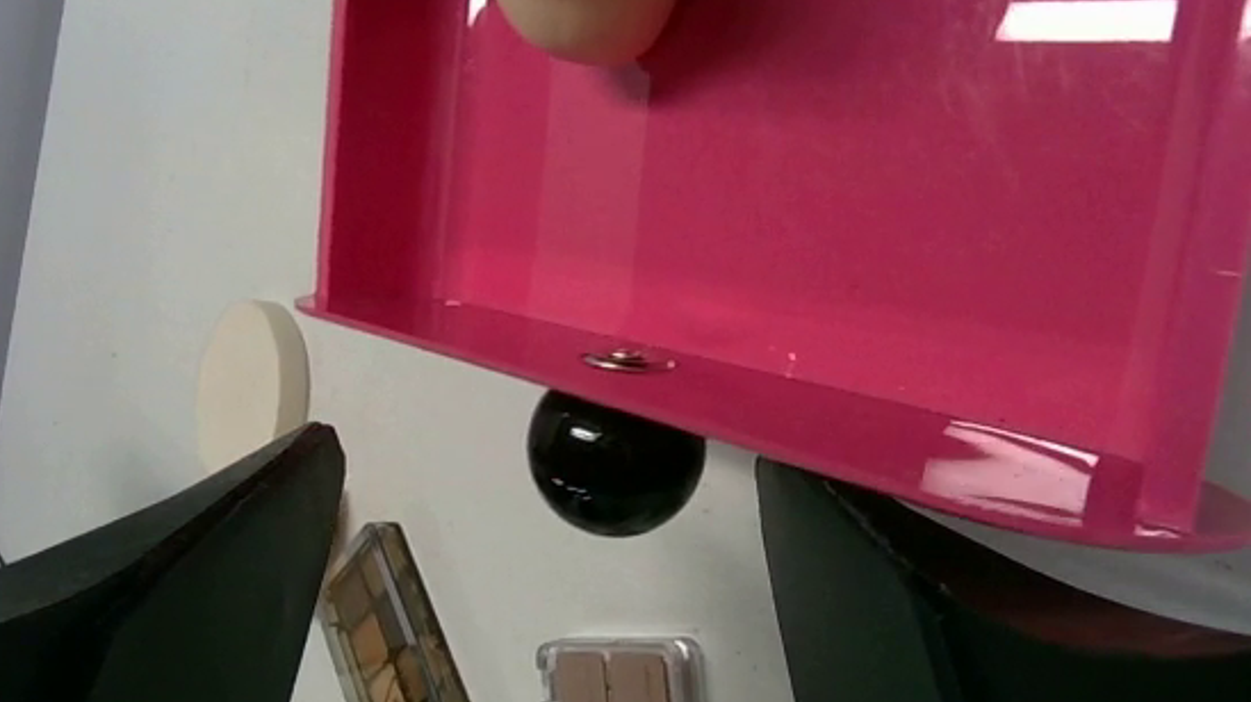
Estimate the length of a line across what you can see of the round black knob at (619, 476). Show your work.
Actual span ≈ 2.8 cm
Opposite edges: (528, 447), (688, 498)
Span in the image = √((688 − 528)² + (498 − 447)²) = 168 px
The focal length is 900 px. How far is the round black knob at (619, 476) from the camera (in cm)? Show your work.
Distance = focal length × actual span / span in the image = 900 × 2.8 / 168 = 15.0 cm
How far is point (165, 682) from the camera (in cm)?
8.9
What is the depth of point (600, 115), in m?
0.18
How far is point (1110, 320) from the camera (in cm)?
11.0
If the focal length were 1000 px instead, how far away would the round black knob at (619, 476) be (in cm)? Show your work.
Distance = focal length × actual span / span in the image = 1000 × 2.8 / 168 = 16.7 cm
